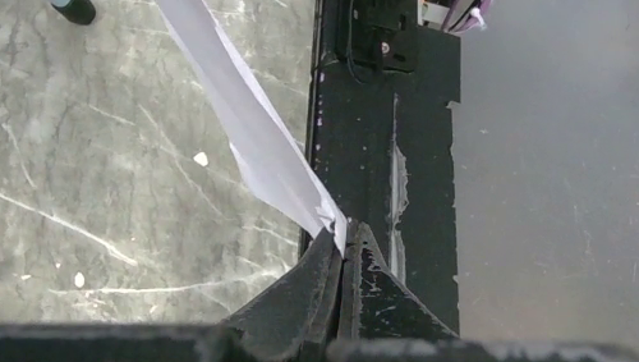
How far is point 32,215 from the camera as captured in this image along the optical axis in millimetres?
352

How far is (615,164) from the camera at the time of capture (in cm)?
49.1

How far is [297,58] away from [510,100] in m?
0.19

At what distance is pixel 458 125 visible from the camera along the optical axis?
45.2cm

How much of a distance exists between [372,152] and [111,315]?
8.27 inches

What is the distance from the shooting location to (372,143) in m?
0.43

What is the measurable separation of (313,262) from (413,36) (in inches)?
15.14

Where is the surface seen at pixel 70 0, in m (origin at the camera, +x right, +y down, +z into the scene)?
(-0.161, -0.118, 0.372)

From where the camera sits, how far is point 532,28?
51.0 centimetres

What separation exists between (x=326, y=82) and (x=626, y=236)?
0.30m

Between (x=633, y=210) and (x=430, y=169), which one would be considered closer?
(x=430, y=169)

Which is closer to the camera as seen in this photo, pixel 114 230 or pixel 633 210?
pixel 114 230

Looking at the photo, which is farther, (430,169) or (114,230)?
(430,169)

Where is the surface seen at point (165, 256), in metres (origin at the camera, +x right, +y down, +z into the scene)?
(-0.097, 0.048, 0.366)

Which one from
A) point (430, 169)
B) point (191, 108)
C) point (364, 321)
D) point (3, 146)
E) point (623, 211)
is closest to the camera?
point (364, 321)

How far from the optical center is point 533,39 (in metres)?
0.51

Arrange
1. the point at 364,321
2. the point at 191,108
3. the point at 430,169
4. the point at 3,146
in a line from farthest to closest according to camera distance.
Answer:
the point at 430,169 → the point at 191,108 → the point at 3,146 → the point at 364,321

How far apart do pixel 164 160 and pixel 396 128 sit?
6.89 inches

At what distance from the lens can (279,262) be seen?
38.4 centimetres

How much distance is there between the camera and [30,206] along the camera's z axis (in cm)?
35.3

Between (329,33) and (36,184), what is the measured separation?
235 mm

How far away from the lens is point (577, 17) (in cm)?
53.3

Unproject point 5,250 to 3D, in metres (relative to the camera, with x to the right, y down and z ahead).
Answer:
(-0.184, 0.040, 0.343)
